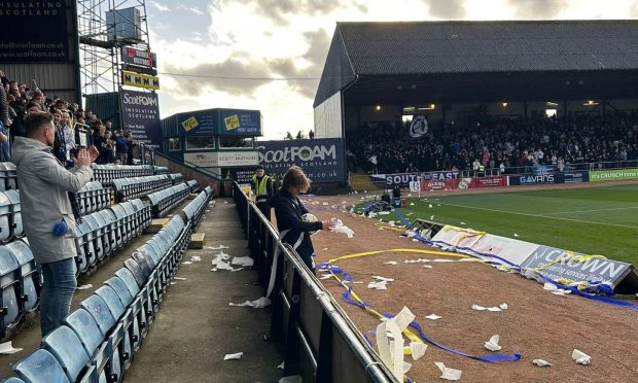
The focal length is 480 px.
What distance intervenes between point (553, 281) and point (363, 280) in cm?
346

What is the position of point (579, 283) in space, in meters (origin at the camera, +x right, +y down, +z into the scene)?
(4.54, 1.60, 8.42)

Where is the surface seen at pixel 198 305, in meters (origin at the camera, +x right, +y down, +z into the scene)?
(-1.68, 1.58, 6.72)

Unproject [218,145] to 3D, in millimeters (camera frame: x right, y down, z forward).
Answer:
(-7390, -3373, 35625)

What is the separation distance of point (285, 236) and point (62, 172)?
2.62 metres

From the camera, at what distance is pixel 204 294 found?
7.26 metres

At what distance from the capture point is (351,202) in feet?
91.3

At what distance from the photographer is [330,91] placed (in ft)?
140

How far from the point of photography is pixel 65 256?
4.08 metres

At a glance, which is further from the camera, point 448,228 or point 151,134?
point 151,134

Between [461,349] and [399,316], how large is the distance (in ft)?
11.7

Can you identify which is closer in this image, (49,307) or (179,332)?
(49,307)

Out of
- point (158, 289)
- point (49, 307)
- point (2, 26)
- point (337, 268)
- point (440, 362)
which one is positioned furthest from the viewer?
point (2, 26)

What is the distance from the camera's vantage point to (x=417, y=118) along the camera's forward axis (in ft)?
148

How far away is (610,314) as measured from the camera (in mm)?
7094

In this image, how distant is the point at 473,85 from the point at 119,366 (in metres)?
41.7

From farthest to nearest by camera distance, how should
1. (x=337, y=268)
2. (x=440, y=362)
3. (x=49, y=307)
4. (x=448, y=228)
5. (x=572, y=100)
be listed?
(x=572, y=100)
(x=448, y=228)
(x=337, y=268)
(x=440, y=362)
(x=49, y=307)

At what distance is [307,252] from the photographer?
5.96 metres

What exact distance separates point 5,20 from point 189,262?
19794 millimetres

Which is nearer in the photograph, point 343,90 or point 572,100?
point 343,90

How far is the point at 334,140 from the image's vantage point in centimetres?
3769

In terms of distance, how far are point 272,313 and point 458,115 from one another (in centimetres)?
4496

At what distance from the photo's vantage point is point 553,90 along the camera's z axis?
44188 millimetres
